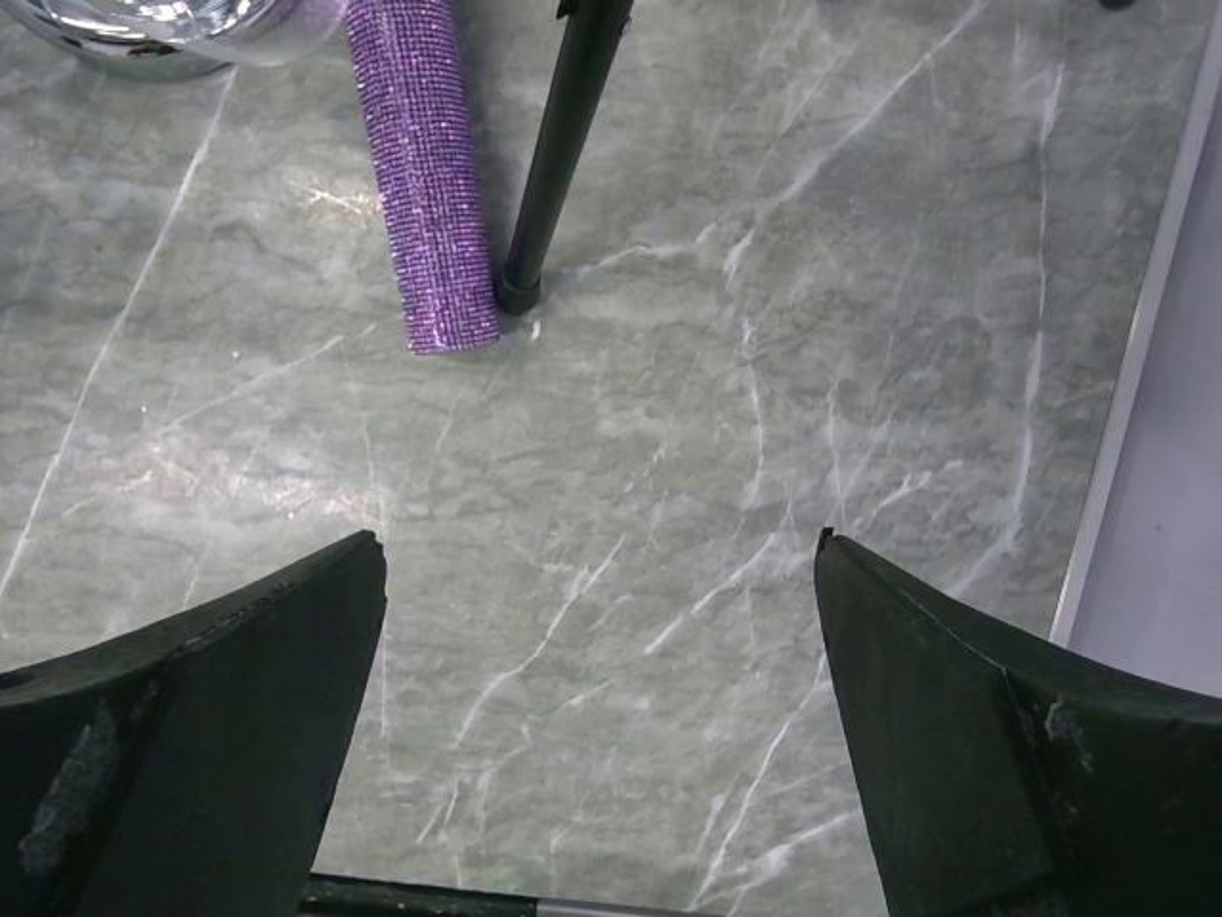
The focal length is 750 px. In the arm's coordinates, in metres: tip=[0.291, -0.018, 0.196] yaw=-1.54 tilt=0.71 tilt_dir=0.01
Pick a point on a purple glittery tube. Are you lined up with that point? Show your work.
Purple glittery tube: at (405, 39)
Spot straight below the gripper: (610, 427)
Gap right in the picture ≈ -0.073 m
Gap up in the picture ≈ 0.145 m
Picture right, in the arm's axes = (cos(yaw), sin(yaw)) = (cos(-1.54), sin(-1.54)) = (0.031, -1.000)
Picture up, in the arm's axes = (-sin(yaw), cos(yaw)) = (1.000, 0.031)
Move = gap right * picture right + gap up * picture up = -0.073 * (0.031, -1.000) + 0.145 * (1.000, 0.031) = (0.143, 0.077) m
New position = tip + move = (0.291, -0.018) + (0.143, 0.077) = (0.434, 0.059) m
Length of the move = sqrt(0.143^2 + 0.077^2) = 0.162 m
Lined up (within 0.02 m)? 0.162 >= 0.02, so no
